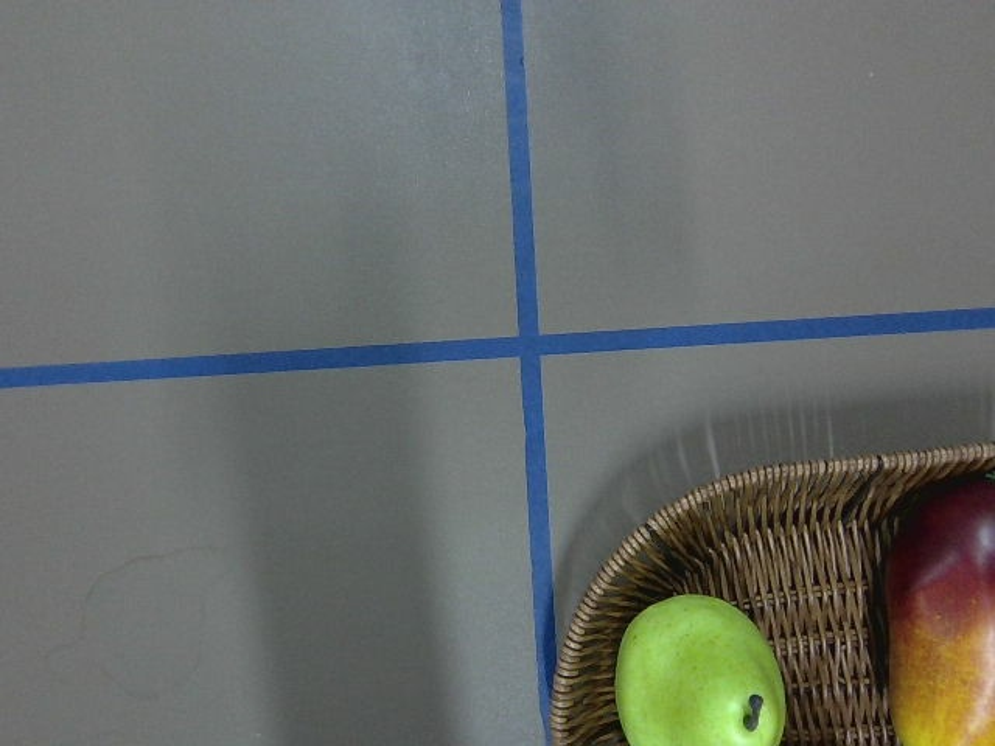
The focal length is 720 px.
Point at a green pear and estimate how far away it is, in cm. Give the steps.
Pixel: (698, 673)
Endpoints: (616, 669), (779, 669)
Span in pixels = 779 − 616 = 163 px
Real span ≈ 6.6 cm
Distance from the camera = focal length × real span / span in pixels = 720 × 6.6 / 163 = 29.2 cm
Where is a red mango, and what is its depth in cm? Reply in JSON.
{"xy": [944, 614], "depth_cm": 28.9}
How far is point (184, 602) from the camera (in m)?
0.354
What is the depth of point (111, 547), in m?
0.355
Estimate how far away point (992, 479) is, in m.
0.306
